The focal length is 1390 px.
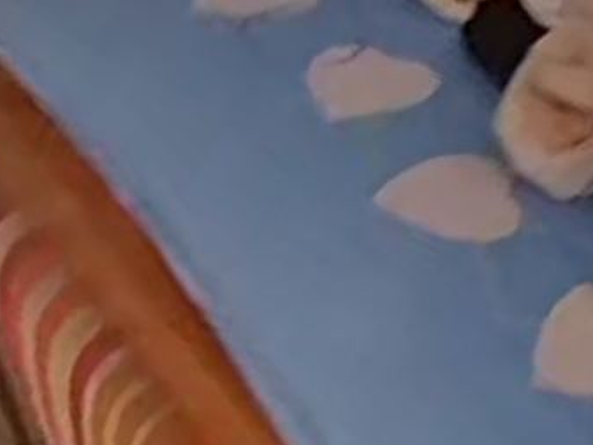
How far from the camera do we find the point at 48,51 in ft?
2.433

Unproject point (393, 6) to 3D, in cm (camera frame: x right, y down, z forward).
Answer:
(5.0, -11.1, 71.2)

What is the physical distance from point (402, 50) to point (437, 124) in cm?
5.9

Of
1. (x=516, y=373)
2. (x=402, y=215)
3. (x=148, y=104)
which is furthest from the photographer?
(x=148, y=104)

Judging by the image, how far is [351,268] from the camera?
587 mm

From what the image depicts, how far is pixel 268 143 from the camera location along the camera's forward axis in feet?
2.151

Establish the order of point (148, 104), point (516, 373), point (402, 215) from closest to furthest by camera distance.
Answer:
point (516, 373), point (402, 215), point (148, 104)

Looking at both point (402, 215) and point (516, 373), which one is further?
point (402, 215)

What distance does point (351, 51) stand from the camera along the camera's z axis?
0.688 metres

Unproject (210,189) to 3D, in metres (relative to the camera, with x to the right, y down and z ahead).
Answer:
(-0.039, -0.015, 0.639)

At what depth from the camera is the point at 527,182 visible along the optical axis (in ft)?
2.023

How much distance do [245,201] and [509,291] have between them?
5.16 inches

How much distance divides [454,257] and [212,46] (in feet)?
0.647

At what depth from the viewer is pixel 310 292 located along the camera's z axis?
0.584m

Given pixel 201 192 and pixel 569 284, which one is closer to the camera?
pixel 569 284

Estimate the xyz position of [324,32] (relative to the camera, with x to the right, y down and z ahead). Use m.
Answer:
(0.014, -0.096, 0.703)

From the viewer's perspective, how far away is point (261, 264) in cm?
60.2

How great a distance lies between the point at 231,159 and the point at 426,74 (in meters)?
0.105

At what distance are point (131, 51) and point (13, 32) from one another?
8.0 centimetres

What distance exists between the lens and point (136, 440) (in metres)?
0.747

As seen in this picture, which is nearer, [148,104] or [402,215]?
[402,215]

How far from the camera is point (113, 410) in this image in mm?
756

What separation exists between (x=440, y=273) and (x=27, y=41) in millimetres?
292
